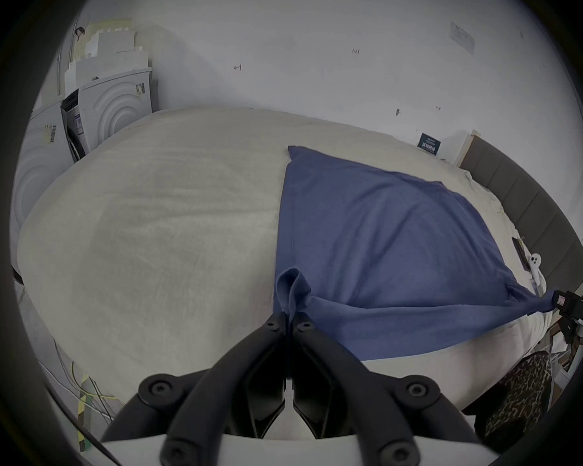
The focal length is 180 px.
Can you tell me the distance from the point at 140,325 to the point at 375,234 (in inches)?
12.86

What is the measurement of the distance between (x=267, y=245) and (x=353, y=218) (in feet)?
0.478

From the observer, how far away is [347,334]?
0.522 ft

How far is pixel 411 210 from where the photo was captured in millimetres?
330

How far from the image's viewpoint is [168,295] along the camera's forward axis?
0.159m

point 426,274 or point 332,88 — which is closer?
point 426,274

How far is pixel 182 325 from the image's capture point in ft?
0.470

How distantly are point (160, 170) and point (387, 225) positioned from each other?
1.501 feet

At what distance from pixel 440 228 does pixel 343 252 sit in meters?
0.268

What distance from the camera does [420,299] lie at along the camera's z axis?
197mm

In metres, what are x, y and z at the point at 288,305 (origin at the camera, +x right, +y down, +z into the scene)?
(-0.002, 0.048, 0.117)

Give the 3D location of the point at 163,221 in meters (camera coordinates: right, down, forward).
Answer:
(-0.184, -0.017, 0.225)

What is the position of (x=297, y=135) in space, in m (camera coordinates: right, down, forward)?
(0.019, -0.314, 0.539)

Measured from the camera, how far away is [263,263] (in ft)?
0.681

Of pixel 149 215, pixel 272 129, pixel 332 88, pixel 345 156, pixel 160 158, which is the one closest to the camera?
pixel 149 215

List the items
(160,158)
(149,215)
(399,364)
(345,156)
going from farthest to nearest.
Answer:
(345,156) > (160,158) > (149,215) > (399,364)

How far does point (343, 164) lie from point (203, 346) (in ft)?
1.421

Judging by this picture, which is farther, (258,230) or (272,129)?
(272,129)

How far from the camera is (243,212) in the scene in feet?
0.853

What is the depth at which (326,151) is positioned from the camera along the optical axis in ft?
1.540

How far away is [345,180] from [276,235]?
210 mm

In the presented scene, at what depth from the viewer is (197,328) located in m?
0.145
